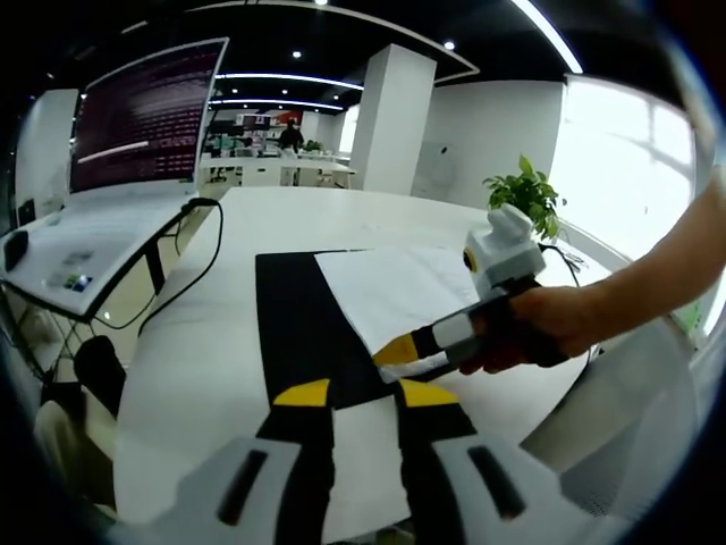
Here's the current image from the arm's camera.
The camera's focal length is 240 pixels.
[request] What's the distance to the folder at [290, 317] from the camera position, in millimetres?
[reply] 287 mm
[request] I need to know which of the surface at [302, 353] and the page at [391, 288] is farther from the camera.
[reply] the page at [391, 288]
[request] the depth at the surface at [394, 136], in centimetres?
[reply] 267.2 cm
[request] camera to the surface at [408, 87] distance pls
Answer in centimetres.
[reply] 235.7 cm
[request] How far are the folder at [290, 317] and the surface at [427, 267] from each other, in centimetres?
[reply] 28.6 cm
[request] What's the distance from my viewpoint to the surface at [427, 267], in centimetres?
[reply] 46.3 cm
